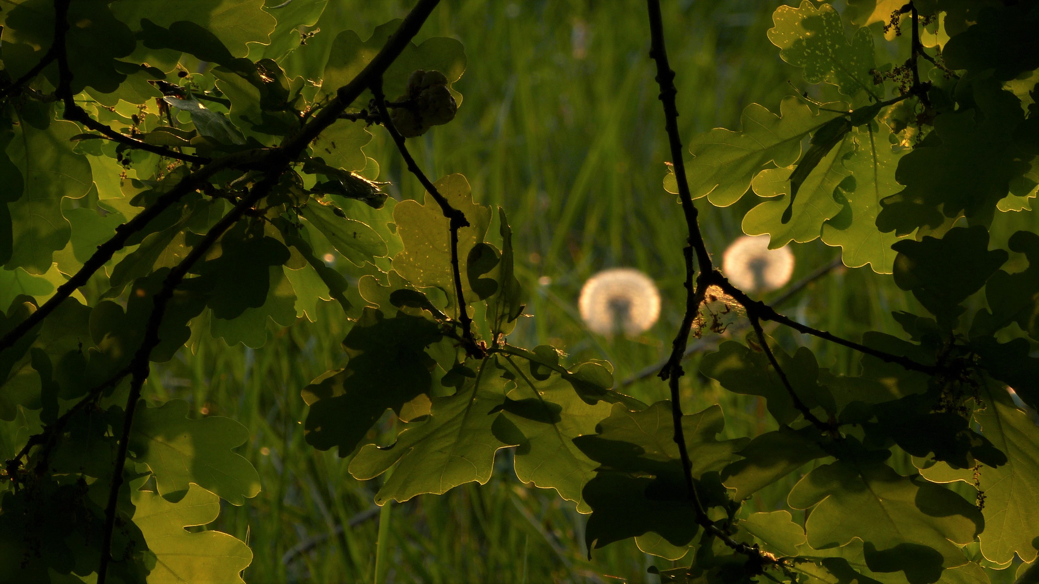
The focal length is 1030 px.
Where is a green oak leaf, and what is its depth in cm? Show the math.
Location: (885, 511)
Edges: (794, 489), (974, 534)
Span in the image = √((974 − 794)² + (534 − 489)²) = 186 px
Real span ≈ 8.3 cm
Distance = focal length × real span ÷ span in the image = 1030 × 8.3 ÷ 186 = 46.0 cm
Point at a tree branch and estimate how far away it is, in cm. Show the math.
Location: (154, 341)
Edges: (98, 581), (269, 172)
Span in the image = √((269 − 98)² + (581 − 172)²) = 443 px
Real span ≈ 20.4 cm
Distance = focal length × real span ÷ span in the image = 1030 × 20.4 ÷ 443 = 47.4 cm
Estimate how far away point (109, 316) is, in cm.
50.7
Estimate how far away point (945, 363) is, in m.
0.470
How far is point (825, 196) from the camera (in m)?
0.584
